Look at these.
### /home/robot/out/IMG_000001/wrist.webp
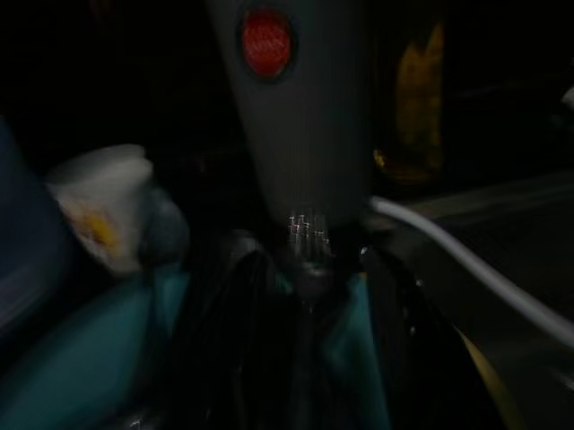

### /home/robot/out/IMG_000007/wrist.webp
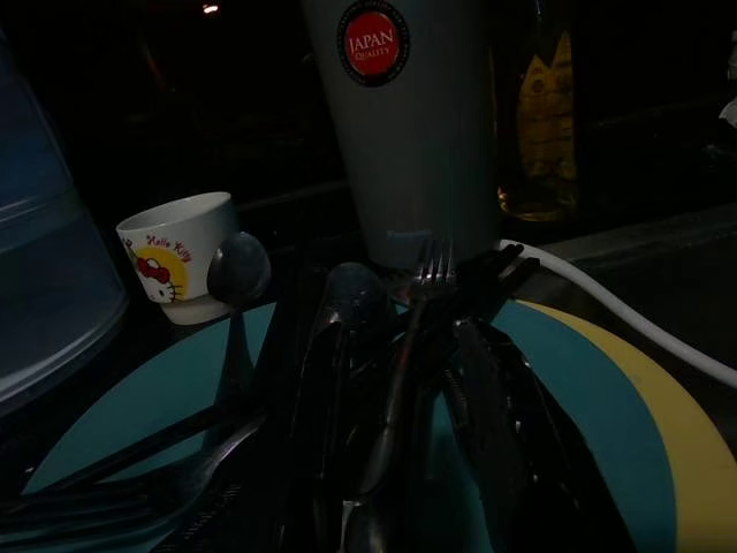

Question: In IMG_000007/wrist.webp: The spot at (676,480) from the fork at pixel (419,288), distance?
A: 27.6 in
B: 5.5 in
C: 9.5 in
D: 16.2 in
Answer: B

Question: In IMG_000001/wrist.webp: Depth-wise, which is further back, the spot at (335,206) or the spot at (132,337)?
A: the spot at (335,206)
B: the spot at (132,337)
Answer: A

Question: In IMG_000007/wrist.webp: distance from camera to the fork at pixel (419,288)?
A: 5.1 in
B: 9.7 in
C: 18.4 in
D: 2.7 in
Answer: B

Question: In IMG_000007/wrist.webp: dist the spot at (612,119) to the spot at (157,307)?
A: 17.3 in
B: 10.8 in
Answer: A

